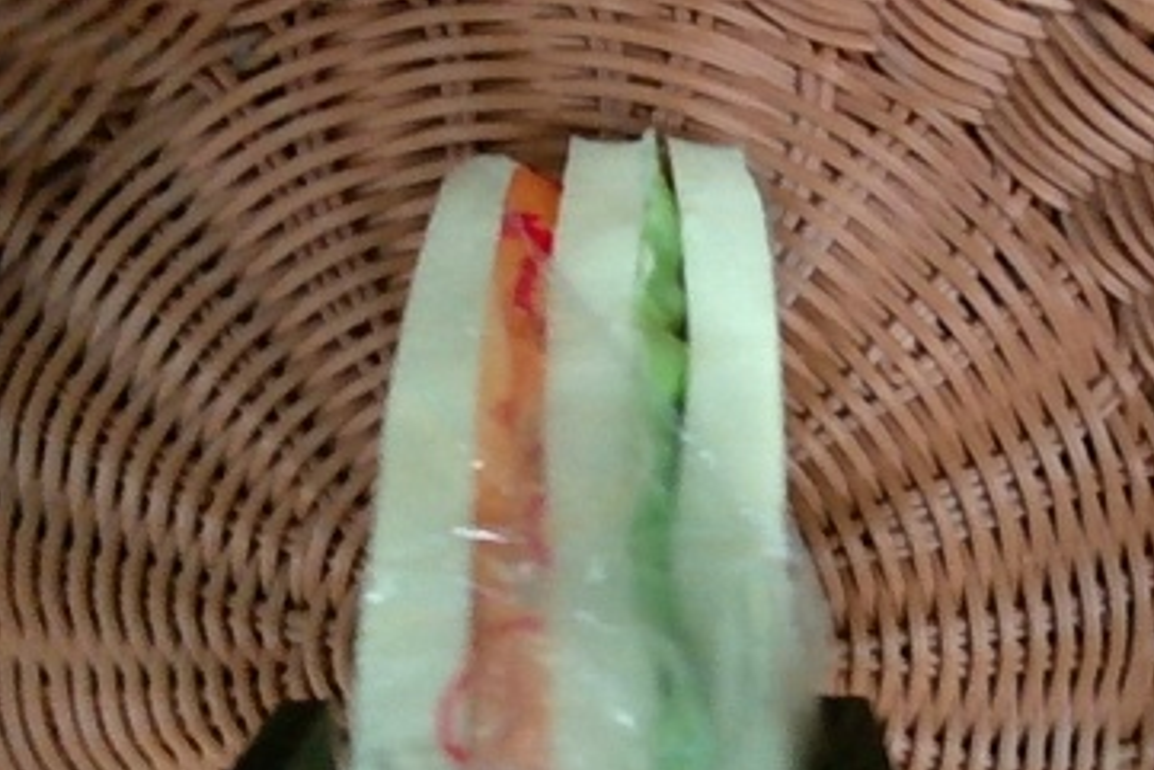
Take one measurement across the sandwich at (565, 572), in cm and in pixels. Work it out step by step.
Physical span ≈ 5.5 cm
Endpoints: (366, 565), (813, 582)
Apparent span = √((813 - 366)² + (582 - 565)²) = 447 px
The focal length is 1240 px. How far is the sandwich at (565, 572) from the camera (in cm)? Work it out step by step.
Distance = focal length · physical span / apparent span = 1240 · 5.5 / 447 = 15.3 cm
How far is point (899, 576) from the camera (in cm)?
20.7
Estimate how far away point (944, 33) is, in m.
0.18
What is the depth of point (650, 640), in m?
0.14
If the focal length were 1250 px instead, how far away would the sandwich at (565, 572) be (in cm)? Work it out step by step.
Distance = focal length · physical span / apparent span = 1250 · 5.5 / 447 = 15.4 cm
